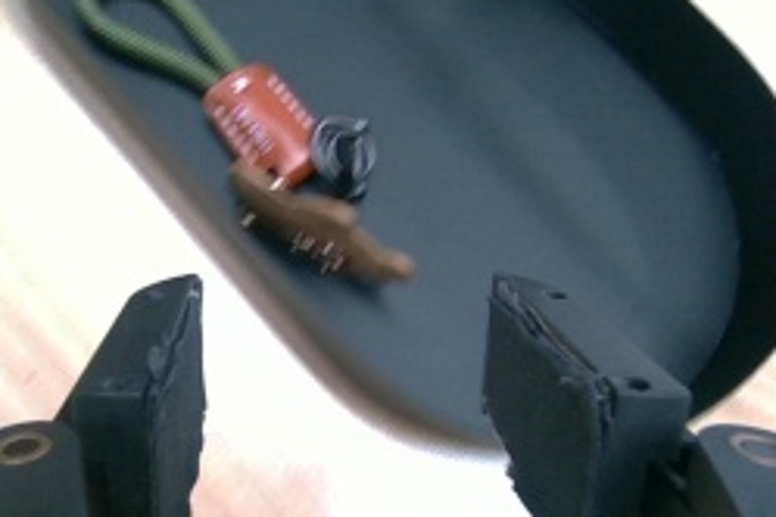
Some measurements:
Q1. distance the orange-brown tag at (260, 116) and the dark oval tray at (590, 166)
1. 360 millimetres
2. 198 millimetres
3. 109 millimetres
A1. 3

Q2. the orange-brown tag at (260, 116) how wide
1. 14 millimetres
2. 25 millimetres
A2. 2

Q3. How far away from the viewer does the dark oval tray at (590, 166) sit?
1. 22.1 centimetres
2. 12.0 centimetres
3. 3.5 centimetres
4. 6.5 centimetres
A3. 1

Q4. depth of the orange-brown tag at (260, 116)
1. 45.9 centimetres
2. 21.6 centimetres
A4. 2

